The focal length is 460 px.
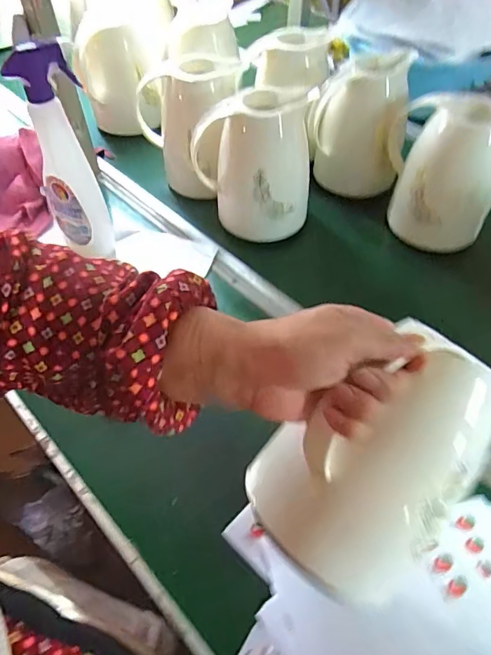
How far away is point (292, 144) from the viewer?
2.118 ft

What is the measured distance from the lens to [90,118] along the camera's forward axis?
3.234 ft

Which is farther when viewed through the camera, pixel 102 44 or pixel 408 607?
pixel 102 44

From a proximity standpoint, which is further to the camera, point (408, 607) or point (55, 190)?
point (55, 190)

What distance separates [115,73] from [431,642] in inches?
39.40

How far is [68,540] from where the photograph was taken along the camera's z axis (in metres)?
1.11

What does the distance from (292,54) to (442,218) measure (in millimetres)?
398

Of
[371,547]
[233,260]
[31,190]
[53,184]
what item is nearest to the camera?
[371,547]

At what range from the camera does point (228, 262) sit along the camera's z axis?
2.400ft

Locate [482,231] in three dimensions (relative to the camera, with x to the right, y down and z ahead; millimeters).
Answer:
(366, -148, 717)

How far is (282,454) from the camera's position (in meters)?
0.39

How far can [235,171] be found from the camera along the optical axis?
689 mm

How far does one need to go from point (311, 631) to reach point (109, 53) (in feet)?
3.10

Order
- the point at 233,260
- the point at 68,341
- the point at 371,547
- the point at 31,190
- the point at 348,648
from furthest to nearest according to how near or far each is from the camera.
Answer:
the point at 31,190 > the point at 233,260 > the point at 348,648 > the point at 371,547 > the point at 68,341

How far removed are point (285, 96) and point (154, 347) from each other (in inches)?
20.56

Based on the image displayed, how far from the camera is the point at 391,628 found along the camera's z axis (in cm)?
43.1

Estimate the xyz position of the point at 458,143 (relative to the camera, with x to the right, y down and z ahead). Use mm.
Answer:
(285, -247, 622)

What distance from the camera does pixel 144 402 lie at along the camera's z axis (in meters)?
0.29

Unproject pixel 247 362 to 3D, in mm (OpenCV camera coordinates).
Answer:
(1, 22, 288)

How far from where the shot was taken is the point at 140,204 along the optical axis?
855mm

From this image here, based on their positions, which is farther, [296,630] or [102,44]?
[102,44]

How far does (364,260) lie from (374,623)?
21.24 inches

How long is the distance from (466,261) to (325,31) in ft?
1.72
